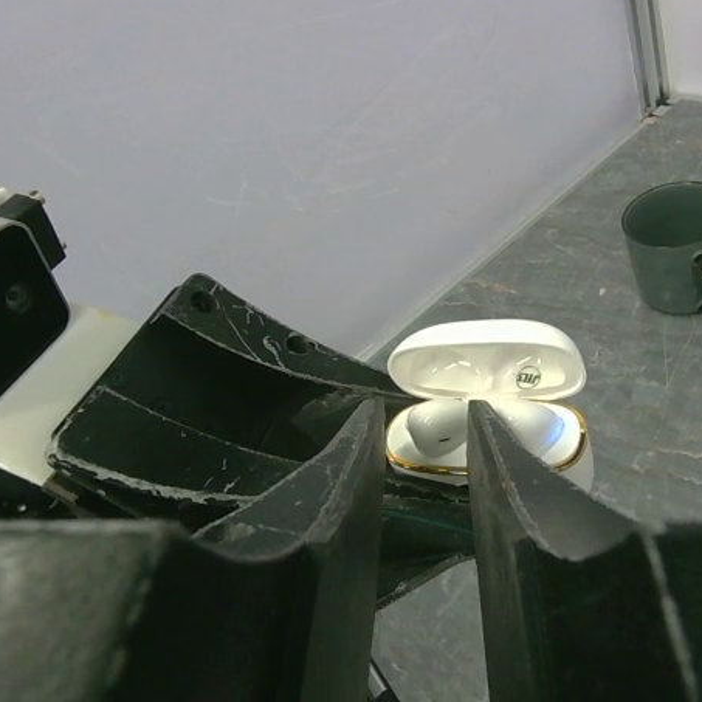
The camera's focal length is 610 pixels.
**Hey, is the white charging case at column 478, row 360 within 1.3 inches of your fingertips right now?**
yep

